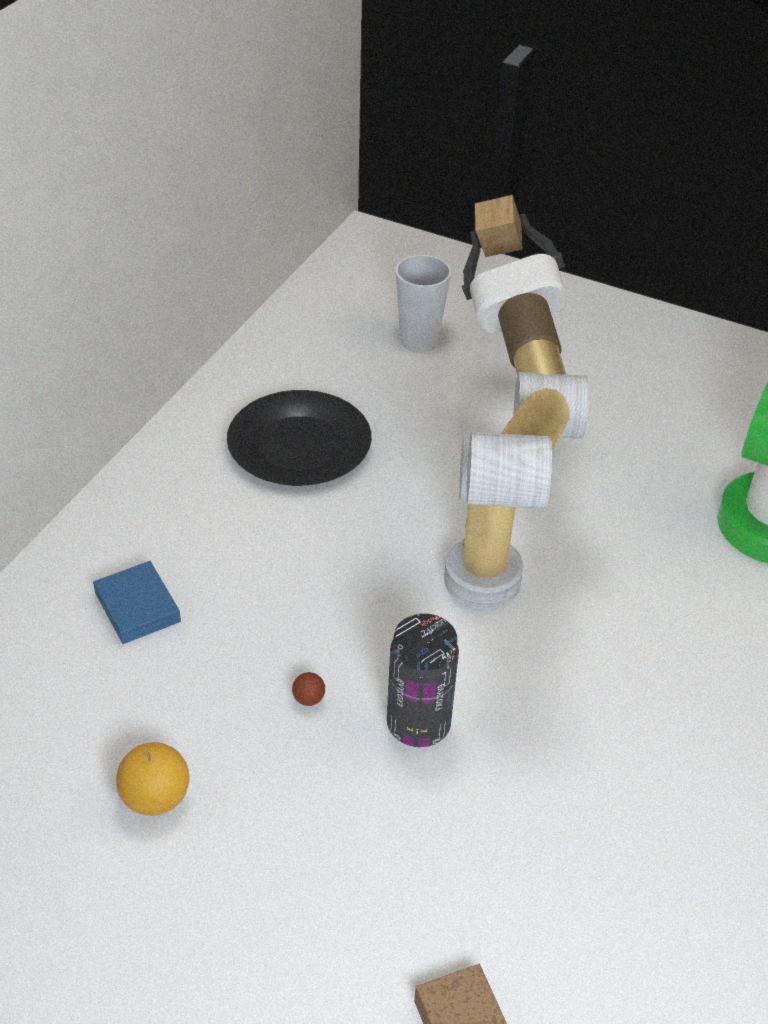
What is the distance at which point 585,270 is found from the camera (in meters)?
3.498

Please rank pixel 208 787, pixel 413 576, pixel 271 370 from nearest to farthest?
pixel 208 787 < pixel 413 576 < pixel 271 370

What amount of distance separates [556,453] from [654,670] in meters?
0.341

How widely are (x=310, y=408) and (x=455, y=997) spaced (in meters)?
0.778

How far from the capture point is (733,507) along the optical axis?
146.5cm

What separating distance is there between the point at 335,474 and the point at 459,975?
0.631 meters

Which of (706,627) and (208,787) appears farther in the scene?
(706,627)

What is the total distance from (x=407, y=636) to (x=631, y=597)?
336mm

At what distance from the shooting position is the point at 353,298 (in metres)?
1.791

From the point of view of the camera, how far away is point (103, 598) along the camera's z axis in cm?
136.1

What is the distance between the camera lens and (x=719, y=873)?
1.174 m

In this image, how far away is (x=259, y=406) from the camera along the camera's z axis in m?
1.601

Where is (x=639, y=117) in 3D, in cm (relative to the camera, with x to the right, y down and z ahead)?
(81.7, -126.1, 411.8)

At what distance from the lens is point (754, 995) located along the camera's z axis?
1.093 m

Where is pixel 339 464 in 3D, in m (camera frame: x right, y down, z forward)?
(-0.053, -0.057, 1.533)

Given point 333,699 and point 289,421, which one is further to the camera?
point 289,421

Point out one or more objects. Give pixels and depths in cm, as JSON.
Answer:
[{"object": "jar", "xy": [422, 680], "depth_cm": 118.2}, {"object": "ball", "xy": [308, 689], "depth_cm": 127.2}]

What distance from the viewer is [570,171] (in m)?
3.867
